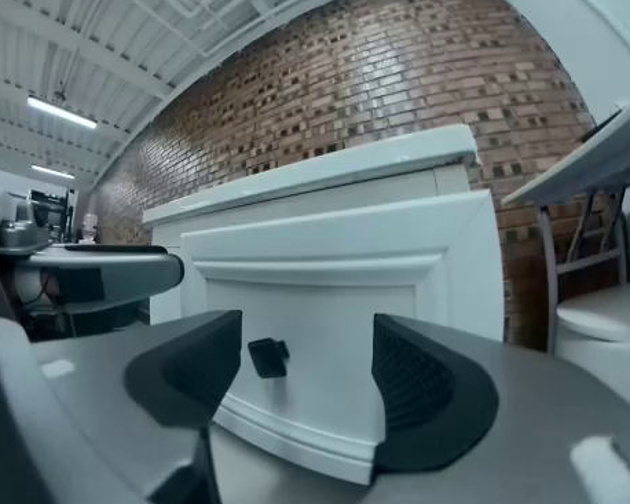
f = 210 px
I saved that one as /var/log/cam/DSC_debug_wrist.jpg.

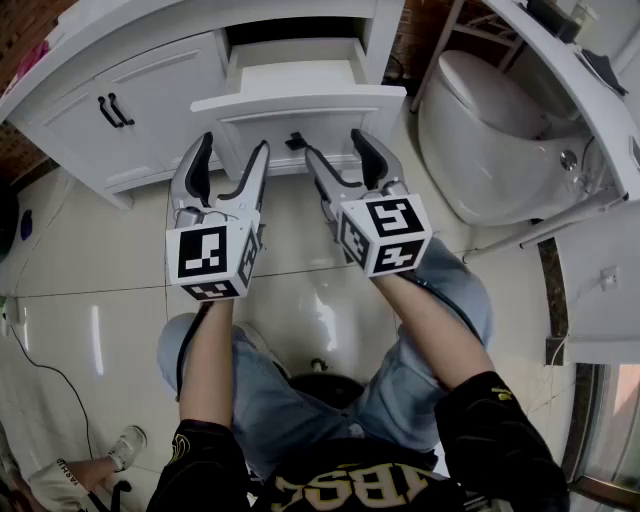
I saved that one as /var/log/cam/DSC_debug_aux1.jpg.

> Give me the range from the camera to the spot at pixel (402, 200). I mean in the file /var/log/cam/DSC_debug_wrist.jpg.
12.3in
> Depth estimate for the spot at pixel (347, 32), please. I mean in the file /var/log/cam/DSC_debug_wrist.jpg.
31.4in
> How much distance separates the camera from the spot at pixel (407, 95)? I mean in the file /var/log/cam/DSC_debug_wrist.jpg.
27.4in
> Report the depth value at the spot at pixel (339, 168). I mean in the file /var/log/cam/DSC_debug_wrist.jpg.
12.9in
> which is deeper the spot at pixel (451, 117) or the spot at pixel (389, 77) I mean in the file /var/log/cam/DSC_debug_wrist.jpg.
the spot at pixel (389, 77)
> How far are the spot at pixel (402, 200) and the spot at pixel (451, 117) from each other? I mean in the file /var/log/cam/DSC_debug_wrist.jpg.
26.1in
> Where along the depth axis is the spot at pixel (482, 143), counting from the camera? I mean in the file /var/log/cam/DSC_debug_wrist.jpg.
23.1in
